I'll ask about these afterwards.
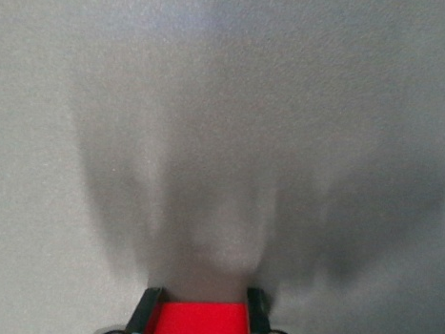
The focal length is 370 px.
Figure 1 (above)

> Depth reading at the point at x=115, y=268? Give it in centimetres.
About 15.3 cm
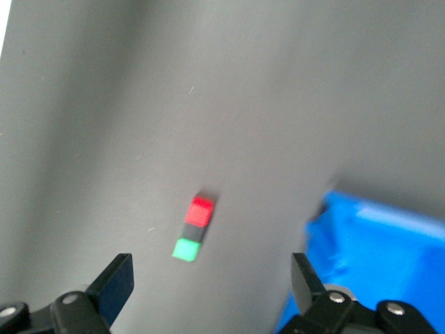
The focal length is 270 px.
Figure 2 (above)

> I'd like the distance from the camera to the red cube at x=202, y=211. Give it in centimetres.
About 46.0 cm
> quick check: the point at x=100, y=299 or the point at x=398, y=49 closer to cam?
The point at x=100, y=299
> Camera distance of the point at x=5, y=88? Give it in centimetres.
About 43.9 cm
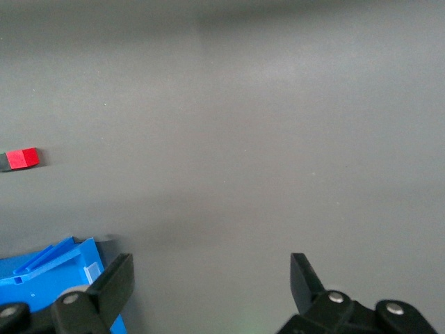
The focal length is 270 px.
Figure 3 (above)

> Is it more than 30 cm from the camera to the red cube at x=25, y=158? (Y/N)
Y
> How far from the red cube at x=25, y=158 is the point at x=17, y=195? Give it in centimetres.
About 11.0 cm
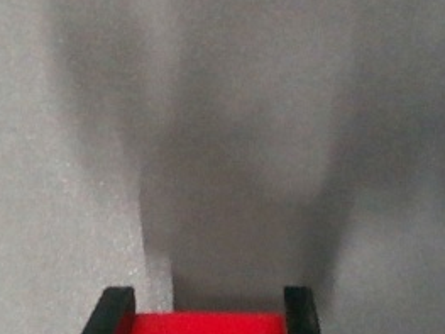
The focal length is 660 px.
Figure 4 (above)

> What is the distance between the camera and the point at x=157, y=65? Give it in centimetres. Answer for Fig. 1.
About 13.7 cm
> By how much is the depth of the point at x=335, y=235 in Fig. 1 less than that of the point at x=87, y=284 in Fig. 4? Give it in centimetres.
3.6 cm
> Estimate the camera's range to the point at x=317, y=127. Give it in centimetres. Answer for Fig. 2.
About 46.2 cm
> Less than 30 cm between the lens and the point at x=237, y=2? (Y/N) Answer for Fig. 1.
Y
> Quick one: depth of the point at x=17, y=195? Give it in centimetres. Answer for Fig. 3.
About 60.1 cm
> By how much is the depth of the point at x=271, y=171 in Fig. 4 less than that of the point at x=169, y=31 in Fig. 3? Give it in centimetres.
34.8 cm
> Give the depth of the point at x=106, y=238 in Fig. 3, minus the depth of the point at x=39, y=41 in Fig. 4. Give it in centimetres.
45.9 cm
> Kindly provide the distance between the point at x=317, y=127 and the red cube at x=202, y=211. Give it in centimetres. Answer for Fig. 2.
About 24.5 cm
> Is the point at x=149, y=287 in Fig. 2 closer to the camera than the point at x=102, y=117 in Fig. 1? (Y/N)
N
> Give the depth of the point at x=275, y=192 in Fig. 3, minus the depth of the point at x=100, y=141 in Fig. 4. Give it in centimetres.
41.7 cm
